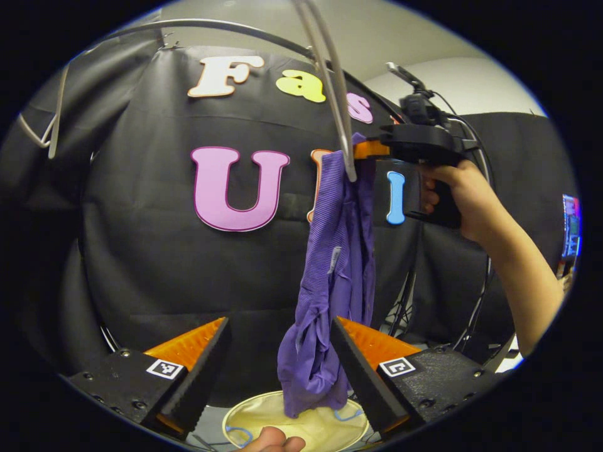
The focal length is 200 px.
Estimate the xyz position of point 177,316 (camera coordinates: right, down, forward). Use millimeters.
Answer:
(-334, 286, 421)

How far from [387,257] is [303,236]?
1.396ft

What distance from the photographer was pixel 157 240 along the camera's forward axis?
1.347ft

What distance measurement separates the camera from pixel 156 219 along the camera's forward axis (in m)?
0.41

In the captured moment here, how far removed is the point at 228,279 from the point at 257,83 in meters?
0.77

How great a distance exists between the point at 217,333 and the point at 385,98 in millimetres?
1400

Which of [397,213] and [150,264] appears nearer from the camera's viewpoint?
[150,264]

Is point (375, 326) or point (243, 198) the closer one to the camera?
point (243, 198)

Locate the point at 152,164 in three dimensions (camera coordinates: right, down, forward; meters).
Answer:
(-0.386, -0.191, 0.398)

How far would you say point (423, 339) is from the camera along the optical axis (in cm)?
91.4

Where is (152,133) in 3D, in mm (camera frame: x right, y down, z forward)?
(-408, -304, 390)

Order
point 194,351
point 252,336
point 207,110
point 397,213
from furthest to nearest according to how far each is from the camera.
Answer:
point 397,213
point 252,336
point 207,110
point 194,351

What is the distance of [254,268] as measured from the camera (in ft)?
1.79

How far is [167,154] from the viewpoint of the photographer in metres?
0.42

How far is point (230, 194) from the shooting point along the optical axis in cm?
51.4

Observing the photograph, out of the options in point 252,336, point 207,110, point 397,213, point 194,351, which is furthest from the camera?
point 397,213

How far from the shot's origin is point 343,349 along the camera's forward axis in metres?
0.10

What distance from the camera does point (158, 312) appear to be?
39.1 centimetres

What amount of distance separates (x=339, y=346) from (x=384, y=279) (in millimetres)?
788

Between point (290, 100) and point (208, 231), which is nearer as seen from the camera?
point (208, 231)

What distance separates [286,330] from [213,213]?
0.49m

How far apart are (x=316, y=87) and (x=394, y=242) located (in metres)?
0.83

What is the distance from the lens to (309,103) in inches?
25.19
